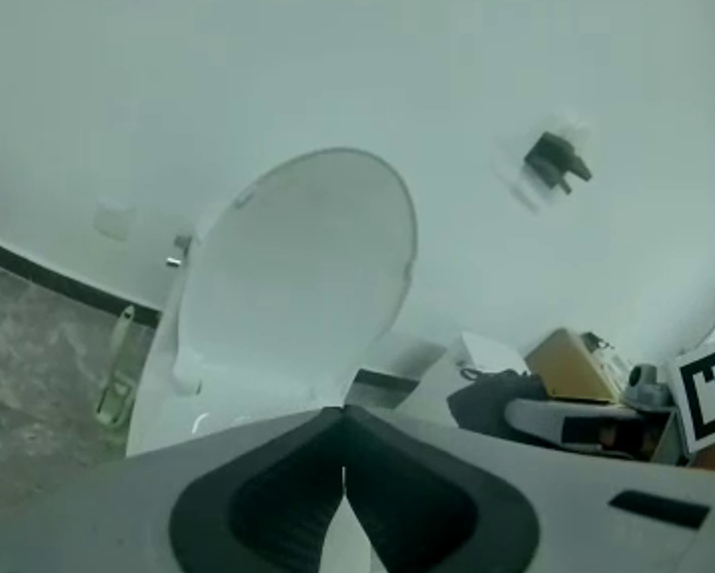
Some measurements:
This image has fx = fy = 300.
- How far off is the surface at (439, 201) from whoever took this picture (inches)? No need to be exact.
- 31 inches
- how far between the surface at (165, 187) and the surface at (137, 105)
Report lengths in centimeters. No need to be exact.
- 20 centimeters
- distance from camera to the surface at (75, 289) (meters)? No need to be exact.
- 0.71 meters
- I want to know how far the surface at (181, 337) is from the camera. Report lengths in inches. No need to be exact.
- 17 inches
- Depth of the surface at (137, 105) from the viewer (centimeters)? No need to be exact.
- 48 centimeters
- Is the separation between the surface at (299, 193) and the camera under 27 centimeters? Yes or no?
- No
